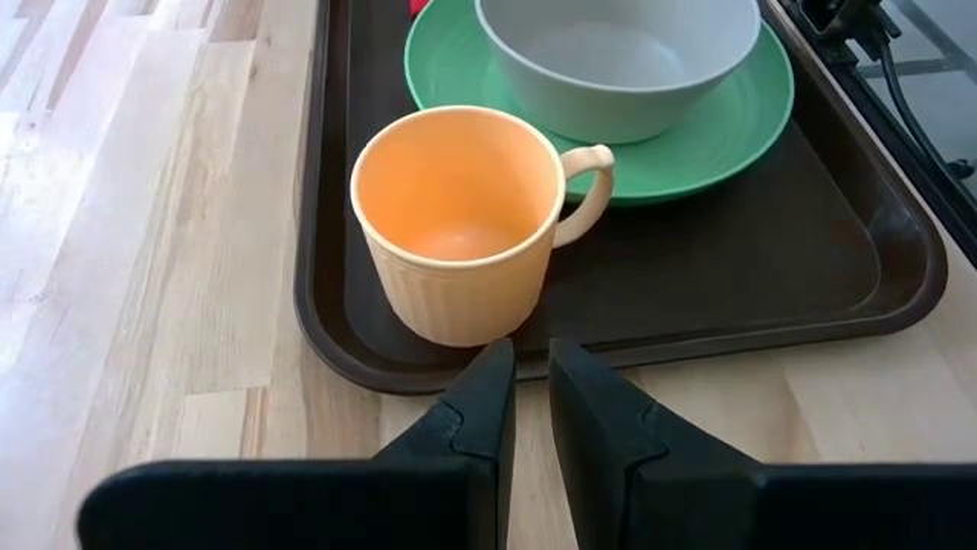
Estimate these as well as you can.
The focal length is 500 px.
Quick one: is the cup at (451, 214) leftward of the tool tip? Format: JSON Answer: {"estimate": true}
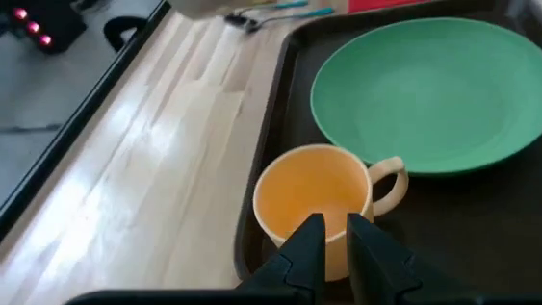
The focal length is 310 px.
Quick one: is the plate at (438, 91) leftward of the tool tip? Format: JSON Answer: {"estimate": false}
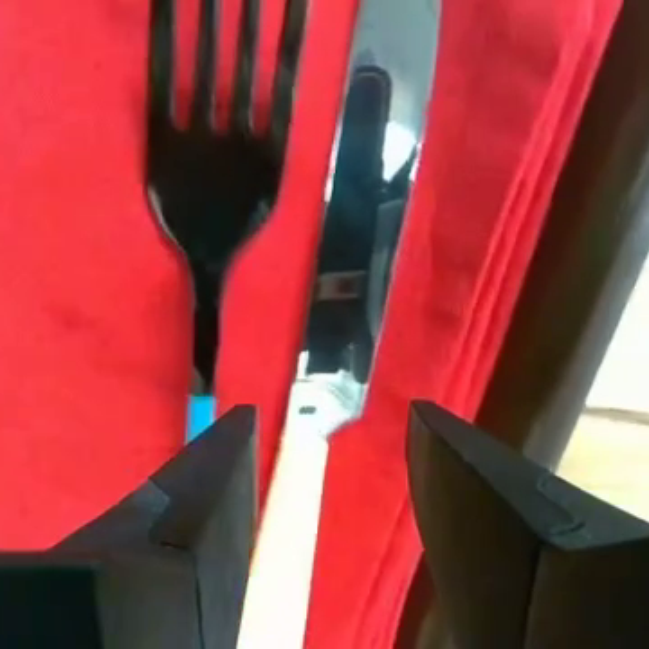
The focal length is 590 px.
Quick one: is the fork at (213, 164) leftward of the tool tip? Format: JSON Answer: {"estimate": true}
